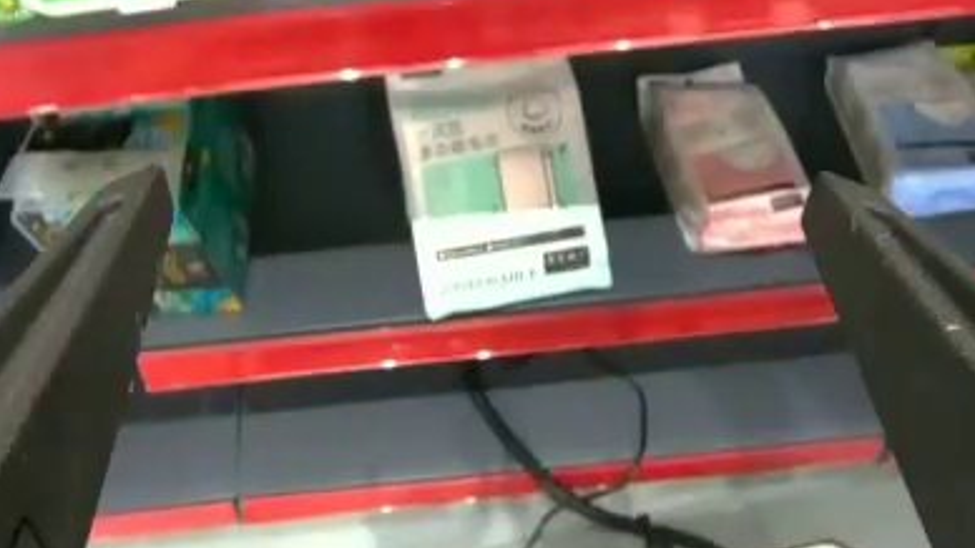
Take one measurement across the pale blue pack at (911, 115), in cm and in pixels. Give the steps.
True size ≈ 18.8 cm
Edge pixels: (879, 51), (959, 210)
Size in pixels = √((959 - 879)² + (210 - 51)²) = 178 px
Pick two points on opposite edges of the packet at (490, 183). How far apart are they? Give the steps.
True size ≈ 17.3 cm
Edge pixels: (405, 199), (588, 166)
Size in pixels = √((588 - 405)² + (199 - 166)²) = 186 px
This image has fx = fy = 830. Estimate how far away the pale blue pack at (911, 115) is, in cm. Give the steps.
Depth = focal length × true size / size in pixels = 830 × 18.8 / 178 = 87.7 cm
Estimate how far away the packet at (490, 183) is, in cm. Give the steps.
Depth = focal length × true size / size in pixels = 830 × 17.3 / 186 = 77.2 cm
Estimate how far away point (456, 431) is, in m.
1.14
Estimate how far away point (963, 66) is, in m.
0.89
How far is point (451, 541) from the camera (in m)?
1.24
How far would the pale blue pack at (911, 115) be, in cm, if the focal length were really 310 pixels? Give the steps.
Depth = focal length × true size / size in pixels = 310 × 18.8 / 178 = 32.7 cm
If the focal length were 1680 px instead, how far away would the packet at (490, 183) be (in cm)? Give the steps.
Depth = focal length × true size / size in pixels = 1680 × 17.3 / 186 = 156.3 cm
